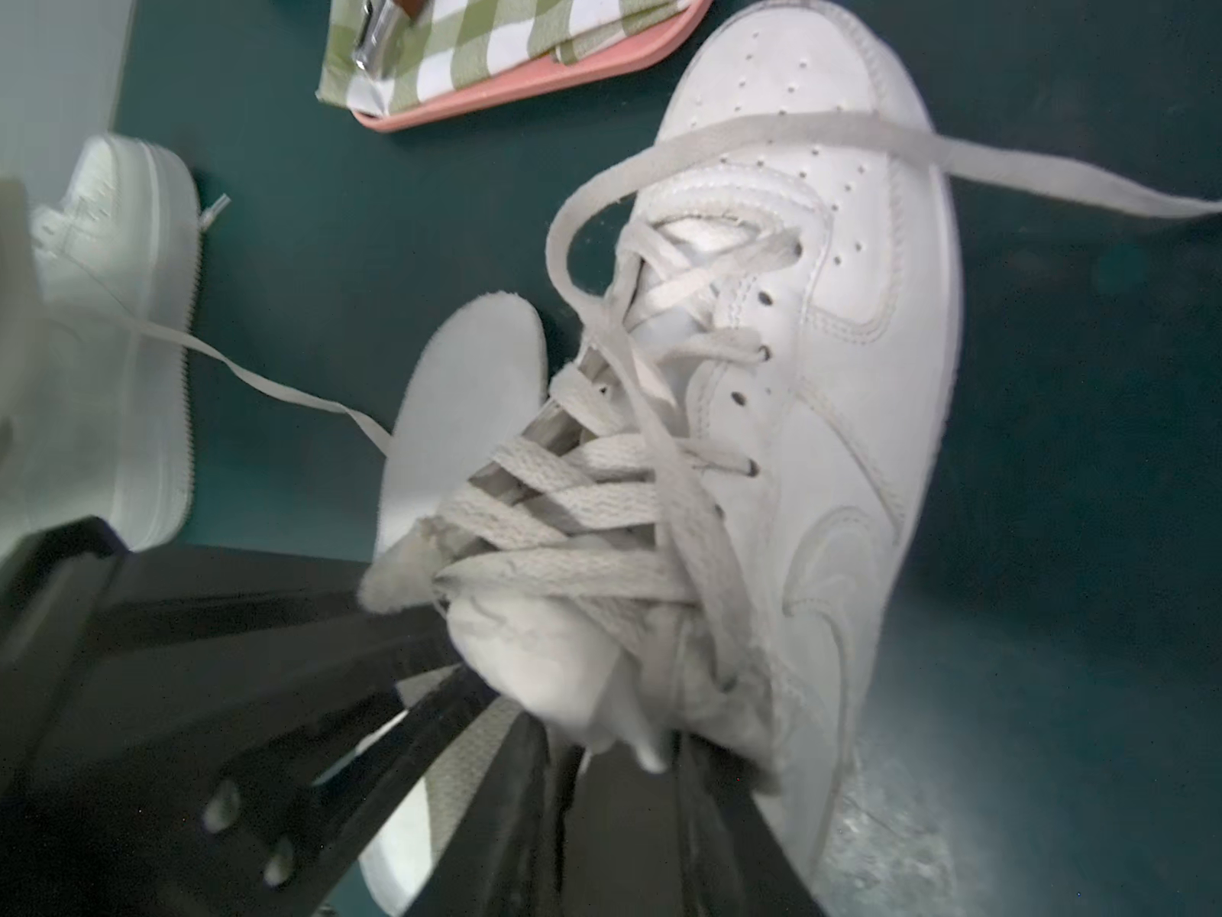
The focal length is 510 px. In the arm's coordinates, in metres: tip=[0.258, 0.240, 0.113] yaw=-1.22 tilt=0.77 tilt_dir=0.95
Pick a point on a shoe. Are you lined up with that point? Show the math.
Shoe: pixel (100, 425)
Spot straight below the gripper: (596, 744)
Error right in the picture ≈ -0.421 m
Error up in the picture ≈ 0.104 m
Picture right, in the arm's axes = (cos(yaw), sin(yaw)) = (cos(-1.22), sin(-1.22)) = (0.344, -0.939)
Picture up, in the arm's axes = (-sin(yaw), cos(yaw)) = (0.939, 0.344)
Move = error right × picture right + error up × picture up = -0.421 × (0.344, -0.939) + 0.104 × (0.939, 0.344) = (-0.047, 0.431) m
Goal = tip + move = (0.258, 0.240) + (-0.047, 0.431) = (0.211, 0.671) m
Length of the move = √((-0.047)² + 0.431²) = 0.434 m
Lined up (within 0.02 m)? 0.434 ≥ 0.02, so no
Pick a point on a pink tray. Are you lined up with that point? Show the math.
Pink tray: pixel (538, 78)
Spot straight below the gripper: (596, 744)
Error right in the picture ≈ -0.075 m
Error up in the picture ≈ 0.226 m
Picture right, in the arm's axes = (cos(yaw), sin(yaw)) = (cos(-1.22), sin(-1.22)) = (0.344, -0.939)
Picture up, in the arm's axes = (-sin(yaw), cos(yaw)) = (0.939, 0.344)
Move = error right × picture right + error up × picture up = -0.075 × (0.344, -0.939) + 0.226 × (0.939, 0.344) = (0.186, 0.148) m
Goal = tip + move = (0.258, 0.240) + (0.186, 0.148) = (0.444, 0.388) m
Length of the move = √(0.186² + 0.148²) = 0.238 m
Lined up (within 0.02 m)? 0.238 ≥ 0.02, so no
